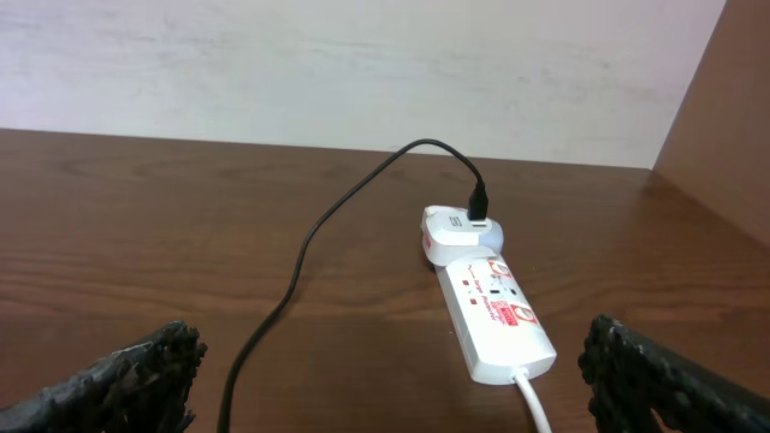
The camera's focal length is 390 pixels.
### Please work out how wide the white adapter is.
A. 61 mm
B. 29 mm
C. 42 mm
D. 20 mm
A

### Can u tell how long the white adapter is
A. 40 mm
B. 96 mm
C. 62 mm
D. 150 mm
D

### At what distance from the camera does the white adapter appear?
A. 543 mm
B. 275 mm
B

